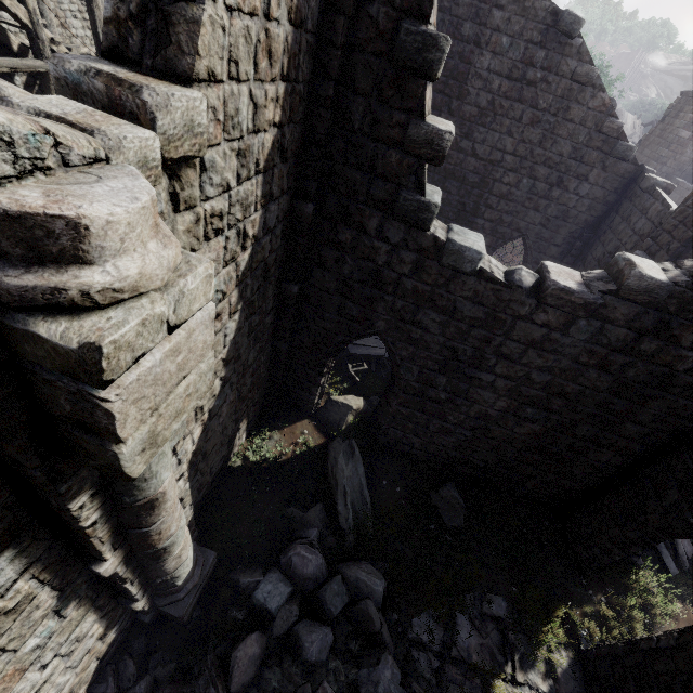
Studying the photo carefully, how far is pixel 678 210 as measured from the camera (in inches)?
356

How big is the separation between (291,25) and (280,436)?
8.27m

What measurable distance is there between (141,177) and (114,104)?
36.4 inches

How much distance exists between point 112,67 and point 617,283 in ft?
22.8

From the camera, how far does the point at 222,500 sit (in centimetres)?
718

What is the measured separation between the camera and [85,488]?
8.76 feet

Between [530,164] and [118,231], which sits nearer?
[118,231]

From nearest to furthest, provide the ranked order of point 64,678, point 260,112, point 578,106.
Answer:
point 260,112 < point 64,678 < point 578,106

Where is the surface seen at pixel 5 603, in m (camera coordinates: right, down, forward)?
(-2.70, 2.04, 2.75)

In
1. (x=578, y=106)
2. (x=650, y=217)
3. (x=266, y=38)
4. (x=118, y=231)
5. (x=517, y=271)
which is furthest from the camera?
(x=578, y=106)

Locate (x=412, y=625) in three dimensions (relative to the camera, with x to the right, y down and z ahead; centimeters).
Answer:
(137, 583, 725)

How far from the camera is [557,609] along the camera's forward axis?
7.97m

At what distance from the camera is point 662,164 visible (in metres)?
24.4

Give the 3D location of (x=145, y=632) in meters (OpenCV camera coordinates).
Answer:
(-3.46, 4.94, 5.98)

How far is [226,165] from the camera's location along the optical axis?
346 centimetres

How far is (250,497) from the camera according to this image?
772 centimetres

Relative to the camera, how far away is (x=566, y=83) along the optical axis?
11.1m

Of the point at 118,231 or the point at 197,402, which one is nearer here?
the point at 118,231

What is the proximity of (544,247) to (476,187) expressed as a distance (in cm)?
375

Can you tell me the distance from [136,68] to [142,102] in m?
0.63

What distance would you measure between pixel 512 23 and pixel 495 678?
16998mm

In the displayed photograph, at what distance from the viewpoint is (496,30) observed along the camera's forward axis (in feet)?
35.3
